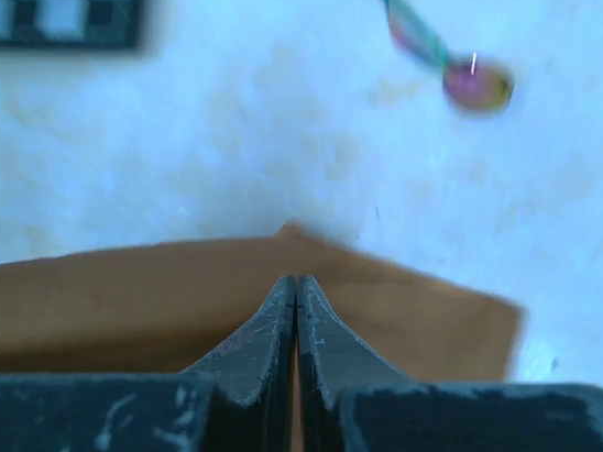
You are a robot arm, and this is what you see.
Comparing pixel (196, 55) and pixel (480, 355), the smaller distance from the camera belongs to pixel (480, 355).
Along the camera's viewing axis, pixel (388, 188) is 34.5 centimetres out.
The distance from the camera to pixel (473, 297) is 32.7 centimetres.
